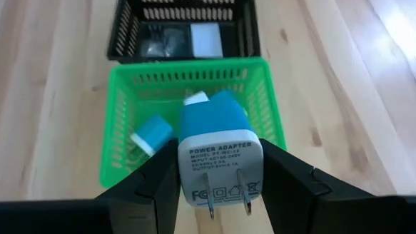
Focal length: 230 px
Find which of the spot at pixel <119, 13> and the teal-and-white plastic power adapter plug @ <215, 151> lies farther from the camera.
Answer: the spot at pixel <119, 13>
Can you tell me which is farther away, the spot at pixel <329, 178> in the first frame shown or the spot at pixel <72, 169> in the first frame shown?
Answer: the spot at pixel <72, 169> in the first frame shown
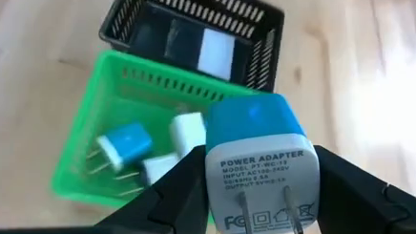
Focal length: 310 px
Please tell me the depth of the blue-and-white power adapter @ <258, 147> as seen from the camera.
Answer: 84 millimetres
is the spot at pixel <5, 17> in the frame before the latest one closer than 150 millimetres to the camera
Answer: nope
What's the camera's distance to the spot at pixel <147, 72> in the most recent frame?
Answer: 261 millimetres
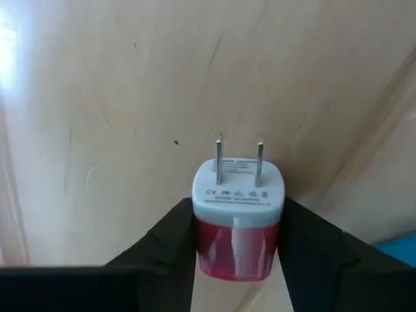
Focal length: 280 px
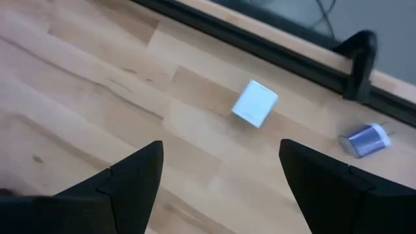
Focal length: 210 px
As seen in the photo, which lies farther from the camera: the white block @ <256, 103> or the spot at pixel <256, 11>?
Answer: the spot at pixel <256, 11>
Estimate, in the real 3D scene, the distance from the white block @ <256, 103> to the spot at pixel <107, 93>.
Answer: 209 millimetres
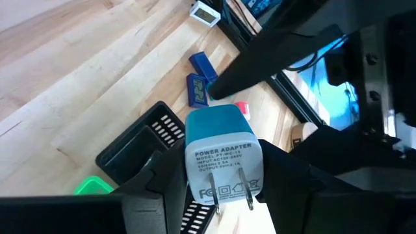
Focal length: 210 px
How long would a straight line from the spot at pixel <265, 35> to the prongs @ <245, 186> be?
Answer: 64 millimetres
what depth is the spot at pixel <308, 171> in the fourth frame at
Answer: 82 millimetres
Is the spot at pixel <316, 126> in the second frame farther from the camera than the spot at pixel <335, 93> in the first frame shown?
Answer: yep
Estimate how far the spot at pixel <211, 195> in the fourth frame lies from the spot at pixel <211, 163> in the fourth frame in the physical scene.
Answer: 42 millimetres
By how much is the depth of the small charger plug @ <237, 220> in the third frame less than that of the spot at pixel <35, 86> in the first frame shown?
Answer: 189 millimetres
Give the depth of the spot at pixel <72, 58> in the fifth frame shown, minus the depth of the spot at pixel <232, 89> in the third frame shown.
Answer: 188 millimetres
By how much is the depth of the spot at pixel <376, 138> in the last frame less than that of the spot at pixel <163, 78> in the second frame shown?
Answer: 147 millimetres
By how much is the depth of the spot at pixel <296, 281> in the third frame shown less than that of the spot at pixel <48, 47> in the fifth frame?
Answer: 184 millimetres
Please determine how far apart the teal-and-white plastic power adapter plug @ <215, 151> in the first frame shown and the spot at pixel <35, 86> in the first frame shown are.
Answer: 286 millimetres
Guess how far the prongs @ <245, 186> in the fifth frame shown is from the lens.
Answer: 87 millimetres
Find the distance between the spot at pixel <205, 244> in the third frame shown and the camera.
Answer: 90 millimetres
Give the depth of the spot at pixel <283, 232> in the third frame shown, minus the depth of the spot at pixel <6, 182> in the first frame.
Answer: -139 millimetres
